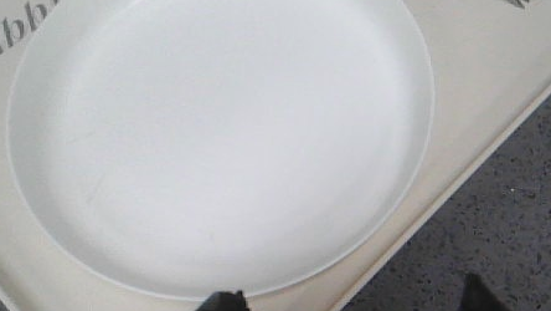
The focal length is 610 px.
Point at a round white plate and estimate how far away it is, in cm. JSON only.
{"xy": [222, 101], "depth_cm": 28.3}
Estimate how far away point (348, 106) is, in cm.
28.1
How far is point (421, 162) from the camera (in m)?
0.253
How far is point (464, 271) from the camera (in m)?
0.255
